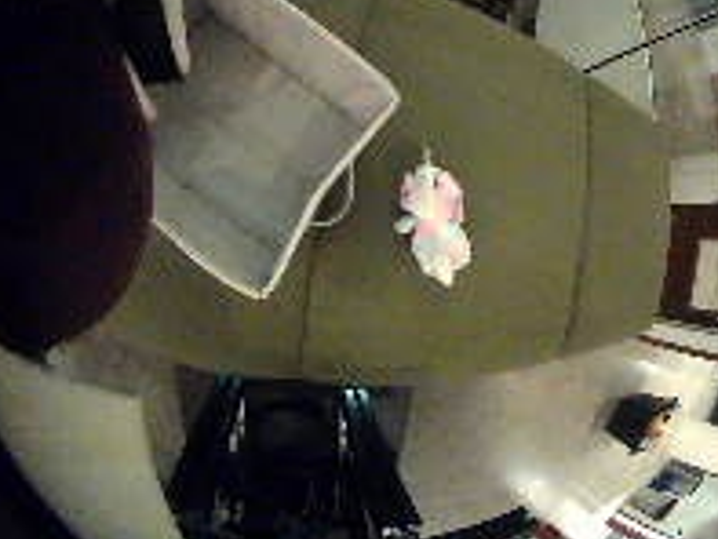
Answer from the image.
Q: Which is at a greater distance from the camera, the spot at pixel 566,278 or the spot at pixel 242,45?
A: The spot at pixel 566,278 is farther.
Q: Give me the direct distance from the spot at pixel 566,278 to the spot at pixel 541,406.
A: Roughly 112.7cm in a straight line.
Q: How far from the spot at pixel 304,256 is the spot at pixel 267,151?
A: Roughly 15.8cm in a straight line.
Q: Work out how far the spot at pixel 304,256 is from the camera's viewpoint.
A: 41.1cm or so.
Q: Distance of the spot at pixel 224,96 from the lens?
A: 32.8cm.
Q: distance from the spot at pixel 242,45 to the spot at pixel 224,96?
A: Looks like 8.4cm.
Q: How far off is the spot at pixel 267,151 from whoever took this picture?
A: I'd estimate 35.7cm.
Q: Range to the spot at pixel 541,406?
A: I'd say 121.9cm.
